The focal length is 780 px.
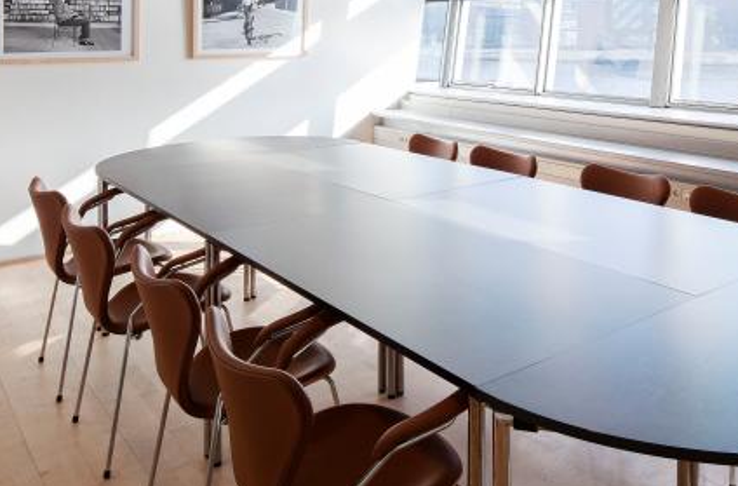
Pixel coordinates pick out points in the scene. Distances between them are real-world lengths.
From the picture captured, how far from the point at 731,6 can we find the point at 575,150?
134 centimetres

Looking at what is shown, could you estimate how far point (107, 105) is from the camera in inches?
200

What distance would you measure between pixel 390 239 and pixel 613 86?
4.02 metres

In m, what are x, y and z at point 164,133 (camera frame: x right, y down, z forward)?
(-1.44, -0.77, 5.43)

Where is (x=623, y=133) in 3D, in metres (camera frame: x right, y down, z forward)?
(1.70, -0.73, 5.28)

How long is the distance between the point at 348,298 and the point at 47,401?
5.80 feet

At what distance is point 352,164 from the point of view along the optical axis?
148 inches

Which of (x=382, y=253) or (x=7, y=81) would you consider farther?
(x=7, y=81)

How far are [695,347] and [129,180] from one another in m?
2.38

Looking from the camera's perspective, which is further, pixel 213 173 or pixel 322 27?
pixel 322 27

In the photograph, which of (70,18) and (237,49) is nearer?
(70,18)

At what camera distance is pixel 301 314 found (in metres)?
2.04

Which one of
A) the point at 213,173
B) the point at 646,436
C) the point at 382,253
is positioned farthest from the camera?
the point at 213,173

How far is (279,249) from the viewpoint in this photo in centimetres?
229

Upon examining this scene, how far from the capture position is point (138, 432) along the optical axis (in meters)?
2.85

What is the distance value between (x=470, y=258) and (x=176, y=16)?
3773 mm

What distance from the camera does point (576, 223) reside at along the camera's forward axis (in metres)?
2.69

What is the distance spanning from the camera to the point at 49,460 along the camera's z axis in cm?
265

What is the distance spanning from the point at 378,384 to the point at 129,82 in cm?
301

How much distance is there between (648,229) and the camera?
2624 millimetres

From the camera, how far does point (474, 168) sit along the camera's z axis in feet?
12.3

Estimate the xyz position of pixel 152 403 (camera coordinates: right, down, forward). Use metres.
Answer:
(-0.87, 0.64, 3.08)

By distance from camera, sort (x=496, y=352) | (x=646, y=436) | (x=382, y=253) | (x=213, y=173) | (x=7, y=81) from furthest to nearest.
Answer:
(x=7, y=81), (x=213, y=173), (x=382, y=253), (x=496, y=352), (x=646, y=436)
